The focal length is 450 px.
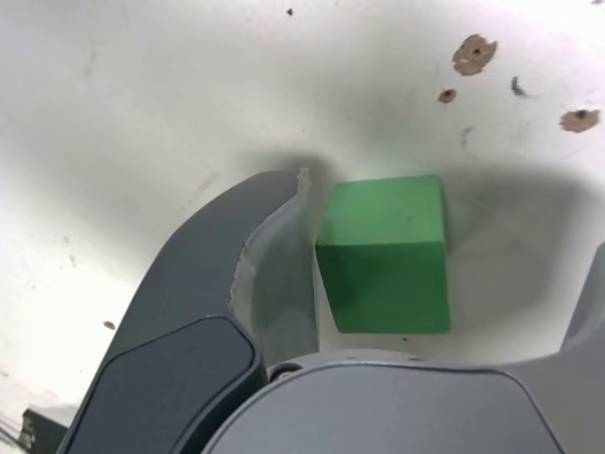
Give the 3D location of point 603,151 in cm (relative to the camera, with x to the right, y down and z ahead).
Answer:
(9.7, -2.4, 14.3)

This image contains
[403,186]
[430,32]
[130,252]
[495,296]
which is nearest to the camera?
[430,32]

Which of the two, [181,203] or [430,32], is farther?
[181,203]

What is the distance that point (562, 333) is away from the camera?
7.46 inches

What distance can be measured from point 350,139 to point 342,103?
0.013 meters

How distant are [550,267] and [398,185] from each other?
7.0 cm

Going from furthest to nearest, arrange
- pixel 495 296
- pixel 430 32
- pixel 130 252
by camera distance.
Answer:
pixel 130 252 > pixel 495 296 > pixel 430 32

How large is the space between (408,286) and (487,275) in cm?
6.1

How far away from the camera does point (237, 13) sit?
0.142 m

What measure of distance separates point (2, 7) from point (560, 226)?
0.218 metres

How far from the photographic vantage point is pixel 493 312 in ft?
0.628

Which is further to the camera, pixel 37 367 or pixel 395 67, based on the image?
pixel 37 367

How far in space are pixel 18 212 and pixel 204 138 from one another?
0.387 ft

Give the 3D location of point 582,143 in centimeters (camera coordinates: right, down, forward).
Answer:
(9.0, -2.7, 14.3)

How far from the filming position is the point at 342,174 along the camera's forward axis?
0.553 ft

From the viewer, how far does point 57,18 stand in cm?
15.7

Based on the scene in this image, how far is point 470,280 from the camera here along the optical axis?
0.604 feet

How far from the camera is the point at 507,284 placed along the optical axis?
0.181m

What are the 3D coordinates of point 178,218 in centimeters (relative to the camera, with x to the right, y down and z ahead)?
(-5.6, -0.4, 20.0)

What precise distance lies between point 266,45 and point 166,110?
0.049 m

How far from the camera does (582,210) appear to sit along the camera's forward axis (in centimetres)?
15.6

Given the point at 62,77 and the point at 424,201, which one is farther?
the point at 62,77

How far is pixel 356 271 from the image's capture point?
0.451 ft
